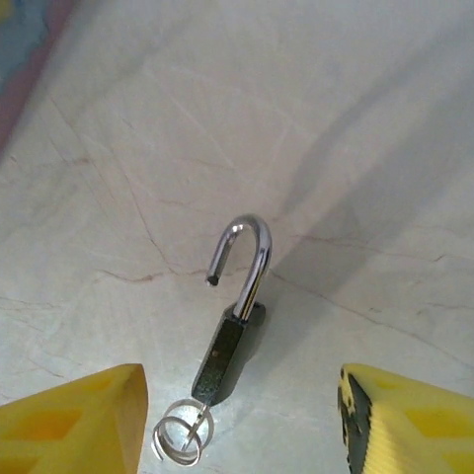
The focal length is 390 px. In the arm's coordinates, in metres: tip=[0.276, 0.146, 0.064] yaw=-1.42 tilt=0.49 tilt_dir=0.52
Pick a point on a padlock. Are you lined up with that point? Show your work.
Padlock: pixel (228, 348)
Going straight down, the gripper lands at: (267, 332)
Gap right in the image ≈ -0.010 m
Gap up in the image ≈ 0.002 m
Image right, in the arm's axes = (cos(yaw), sin(yaw)) = (cos(-1.42), sin(-1.42)) = (0.150, -0.989)
Image up, in the arm's axes = (-sin(yaw), cos(yaw)) = (0.989, 0.150)
Move = gap right × image right + gap up × image up = -0.010 × (0.150, -0.989) + 0.002 × (0.989, 0.150) = (0.000, 0.010) m
New position = tip + move = (0.276, 0.146) + (0.000, 0.010) = (0.276, 0.156) m
Distance to move = √(0.000² + 0.010²) = 0.010 m
Lined up (within 0.02 m)? 0.010 < 0.02, so yes
